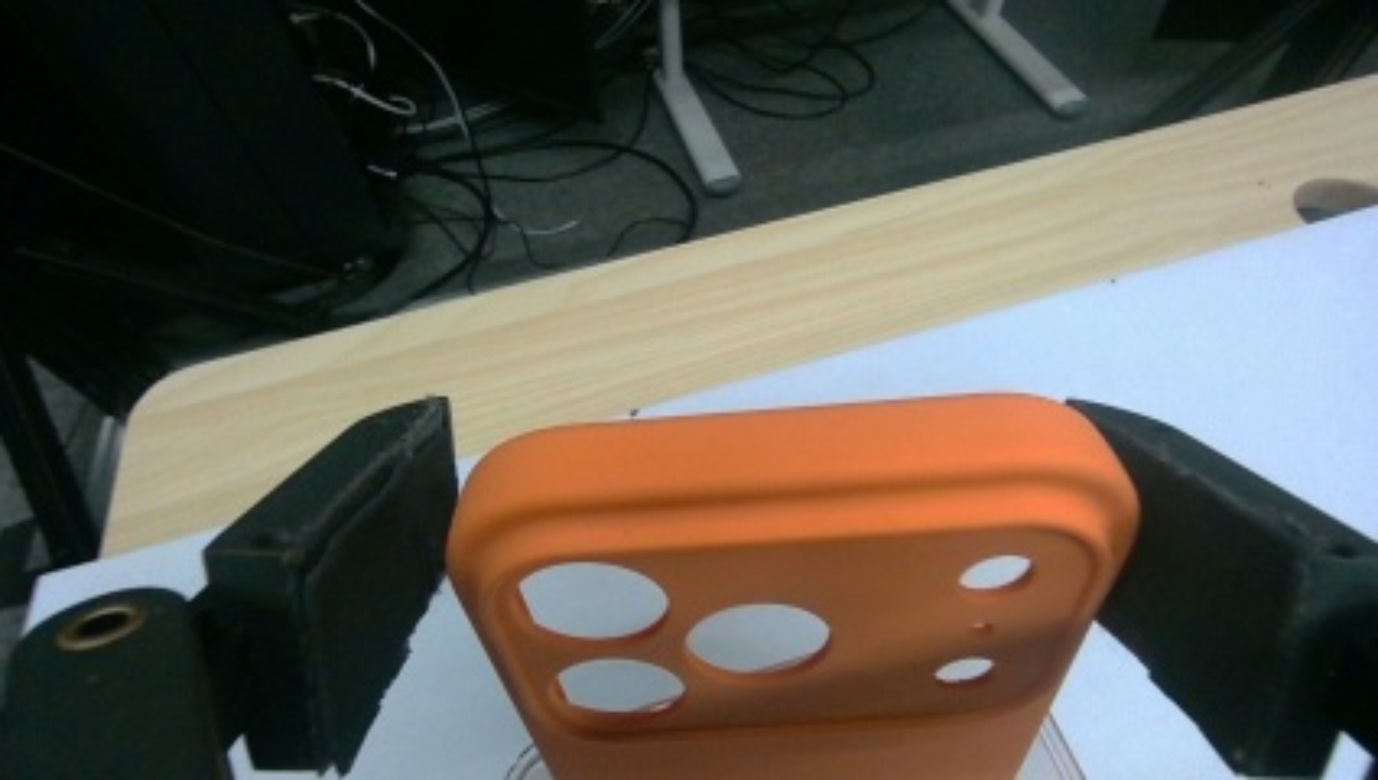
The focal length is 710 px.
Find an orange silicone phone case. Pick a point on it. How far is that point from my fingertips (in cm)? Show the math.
Where the fingertips would meet: pixel (749, 437), depth ≈ 11.4 cm
Orange silicone phone case: pixel (898, 534), depth ≈ 6.9 cm
Forward = object depth - fingertip depth = 6.9 - 11.4 = -4.5 cm
Right of the fingertips ≈ 1.1 cm
Down from the fingertips ≈ 0.7 cm
Distance = √(forward² + right² + down²) = √((-4.5)² + 1.1² + 0.7²) = 4.7 cm
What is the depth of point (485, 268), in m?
1.275
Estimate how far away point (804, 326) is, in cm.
30.4
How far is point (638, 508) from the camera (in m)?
0.070
